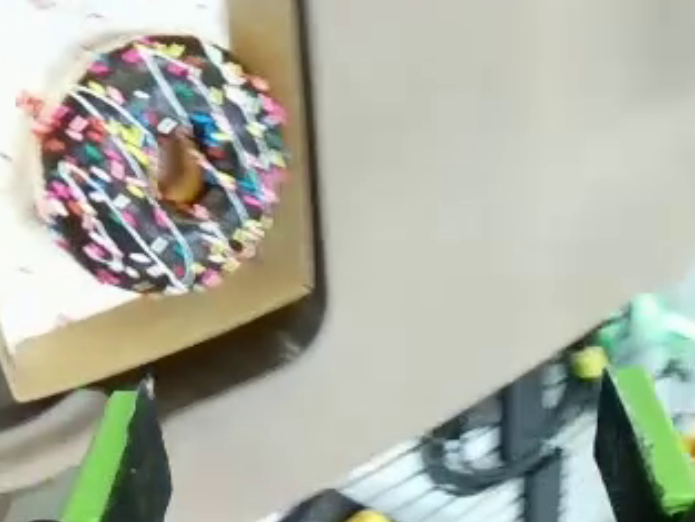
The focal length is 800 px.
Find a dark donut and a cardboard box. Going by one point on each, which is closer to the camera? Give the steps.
Dark donut: pixel (165, 105), depth ≈ 26.5 cm
Cardboard box: pixel (152, 327), depth ≈ 29.5 cm
Compare the depths: 26.5 < 29.5
Answer: dark donut
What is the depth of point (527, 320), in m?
0.496
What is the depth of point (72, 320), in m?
0.284
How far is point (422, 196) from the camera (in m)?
0.414
